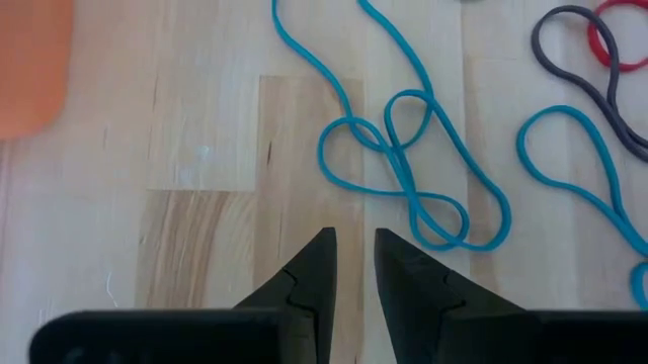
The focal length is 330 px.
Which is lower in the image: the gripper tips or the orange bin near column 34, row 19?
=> the gripper tips
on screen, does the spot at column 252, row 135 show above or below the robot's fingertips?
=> above
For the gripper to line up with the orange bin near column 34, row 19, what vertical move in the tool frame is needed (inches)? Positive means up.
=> 2.8
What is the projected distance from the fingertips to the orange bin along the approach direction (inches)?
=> 1.2
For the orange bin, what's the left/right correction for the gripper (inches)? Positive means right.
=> -4.4
